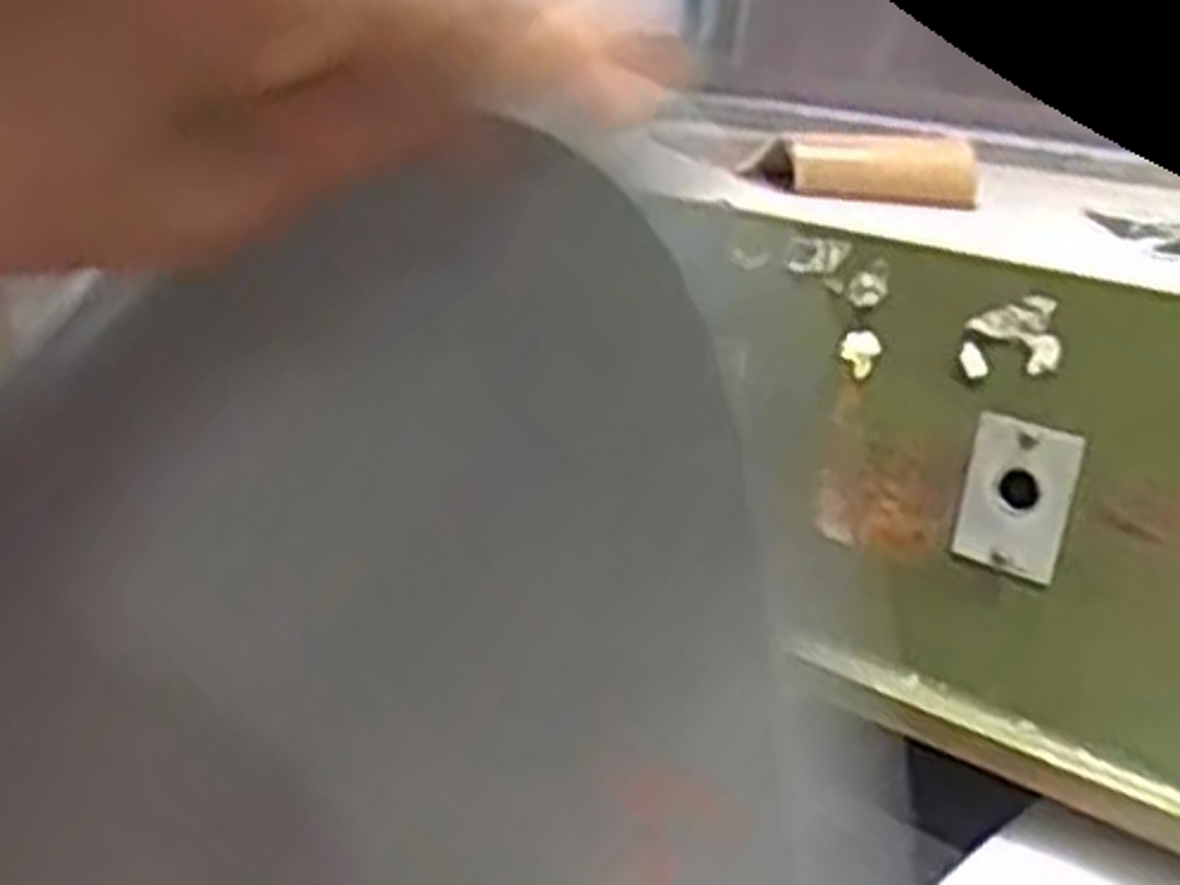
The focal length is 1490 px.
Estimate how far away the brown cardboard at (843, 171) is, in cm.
106.6
